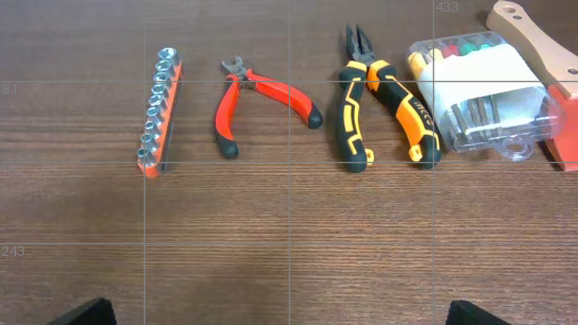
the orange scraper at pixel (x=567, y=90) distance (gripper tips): 0.281 meters.
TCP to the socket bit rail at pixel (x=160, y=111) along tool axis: 0.191 meters.
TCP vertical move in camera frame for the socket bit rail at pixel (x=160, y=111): Up.
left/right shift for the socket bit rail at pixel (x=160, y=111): 0.089 meters left.
